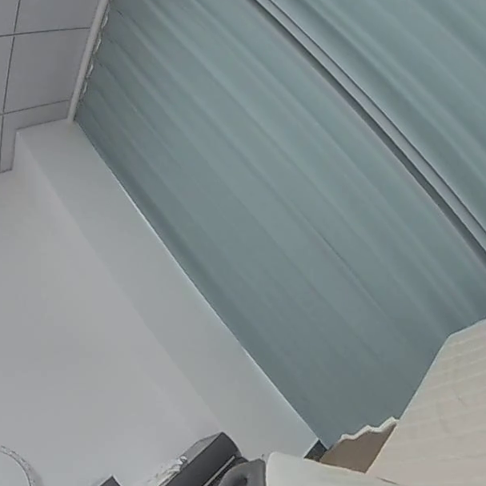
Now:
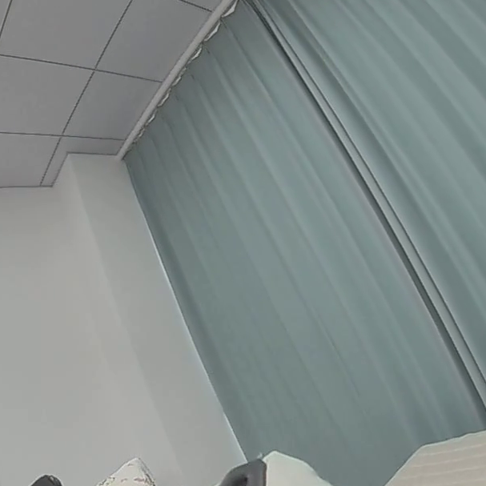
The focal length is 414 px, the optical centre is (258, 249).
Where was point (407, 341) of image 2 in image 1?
[410, 229]
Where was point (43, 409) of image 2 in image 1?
[64, 393]
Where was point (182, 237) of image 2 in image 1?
[154, 181]
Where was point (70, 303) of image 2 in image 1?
[61, 281]
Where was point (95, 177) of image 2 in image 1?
[51, 147]
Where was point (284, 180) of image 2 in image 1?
[241, 92]
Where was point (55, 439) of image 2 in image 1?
[84, 419]
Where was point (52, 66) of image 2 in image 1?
out of view
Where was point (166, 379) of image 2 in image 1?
[176, 329]
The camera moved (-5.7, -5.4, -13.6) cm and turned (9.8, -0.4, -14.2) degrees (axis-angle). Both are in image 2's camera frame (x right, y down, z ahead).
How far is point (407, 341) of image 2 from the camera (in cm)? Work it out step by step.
Same point in image 1: (410, 229)
Lens distortion: too large to triangulate
Estimated depth ≈ 175.1 cm
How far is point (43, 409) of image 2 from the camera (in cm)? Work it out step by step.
Same point in image 1: (64, 393)
Lens distortion: too large to triangulate
Estimated depth ≈ 225.8 cm
